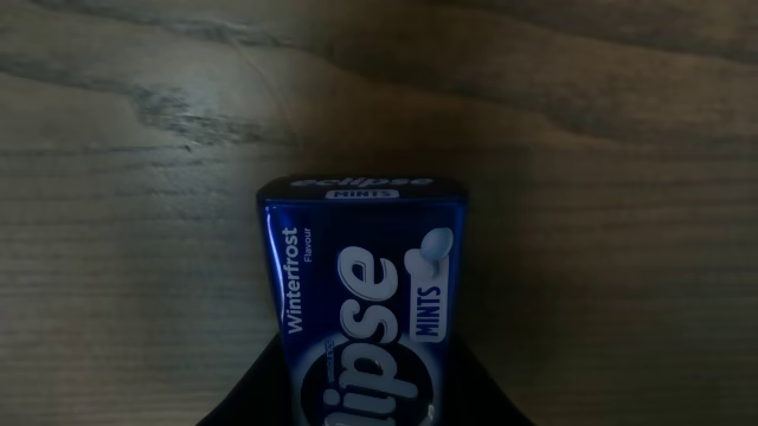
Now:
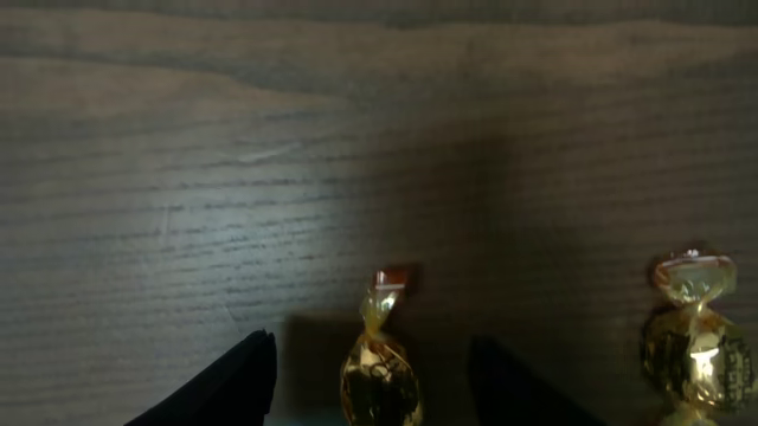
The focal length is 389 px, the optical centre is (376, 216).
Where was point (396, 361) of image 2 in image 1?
moved
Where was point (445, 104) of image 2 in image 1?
out of view
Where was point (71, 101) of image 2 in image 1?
[718, 111]
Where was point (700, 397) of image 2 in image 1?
out of view
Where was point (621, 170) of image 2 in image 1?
out of view
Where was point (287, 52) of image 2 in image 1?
out of view
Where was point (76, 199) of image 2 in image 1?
[691, 222]
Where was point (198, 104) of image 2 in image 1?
out of view
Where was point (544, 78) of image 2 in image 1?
out of view
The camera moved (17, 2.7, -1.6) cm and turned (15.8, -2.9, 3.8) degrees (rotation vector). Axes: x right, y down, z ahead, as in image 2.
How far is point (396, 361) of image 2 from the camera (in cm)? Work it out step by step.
In image 1: it moved, so can't triangulate
Depth by eye ≈ 9.9 cm
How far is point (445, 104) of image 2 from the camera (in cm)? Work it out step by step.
In image 1: out of view, so can't triangulate
Depth by eye ≈ 10.9 cm
